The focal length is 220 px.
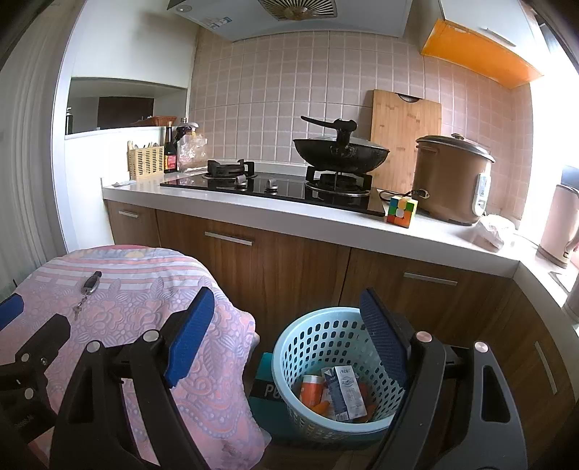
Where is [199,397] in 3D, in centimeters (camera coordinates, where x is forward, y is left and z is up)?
(19.9, 10.7, -19.4)

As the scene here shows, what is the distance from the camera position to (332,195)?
2.043ft

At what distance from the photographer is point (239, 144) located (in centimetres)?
106.8

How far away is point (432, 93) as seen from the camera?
26.64 inches

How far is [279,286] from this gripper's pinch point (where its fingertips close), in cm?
44.9

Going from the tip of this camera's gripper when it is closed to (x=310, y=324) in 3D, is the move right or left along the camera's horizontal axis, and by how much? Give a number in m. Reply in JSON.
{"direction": "right", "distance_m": 0.042}

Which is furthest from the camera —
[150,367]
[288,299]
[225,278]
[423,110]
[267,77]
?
[267,77]

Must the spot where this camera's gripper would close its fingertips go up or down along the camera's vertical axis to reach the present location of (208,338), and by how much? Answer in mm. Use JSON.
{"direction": "down", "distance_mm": 116}

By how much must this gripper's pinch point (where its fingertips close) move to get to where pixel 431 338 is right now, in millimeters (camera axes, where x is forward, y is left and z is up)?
(-61, -56, -5)

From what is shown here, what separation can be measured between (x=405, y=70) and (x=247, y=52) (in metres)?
0.788

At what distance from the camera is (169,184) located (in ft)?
2.195

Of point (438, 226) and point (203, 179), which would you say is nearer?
point (438, 226)

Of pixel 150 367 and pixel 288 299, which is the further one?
pixel 288 299

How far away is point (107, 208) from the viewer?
73.8cm

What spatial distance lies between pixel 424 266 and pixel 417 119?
687 millimetres

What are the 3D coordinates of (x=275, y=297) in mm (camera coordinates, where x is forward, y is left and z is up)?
(583, 35, -165)

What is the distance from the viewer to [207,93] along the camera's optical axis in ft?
3.318

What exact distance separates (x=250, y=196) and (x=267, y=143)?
566 millimetres

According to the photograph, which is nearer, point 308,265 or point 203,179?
point 308,265

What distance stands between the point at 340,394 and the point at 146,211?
765 mm

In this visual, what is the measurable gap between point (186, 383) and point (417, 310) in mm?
508

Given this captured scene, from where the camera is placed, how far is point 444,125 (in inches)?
28.03

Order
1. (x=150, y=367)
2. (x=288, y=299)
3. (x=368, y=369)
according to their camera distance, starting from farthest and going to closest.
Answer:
(x=288, y=299), (x=368, y=369), (x=150, y=367)

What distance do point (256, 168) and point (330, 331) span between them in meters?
0.858

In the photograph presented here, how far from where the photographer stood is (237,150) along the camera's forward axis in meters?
1.081

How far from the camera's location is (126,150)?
0.772m

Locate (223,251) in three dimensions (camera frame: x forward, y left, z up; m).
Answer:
(0.584, 0.176, -0.042)
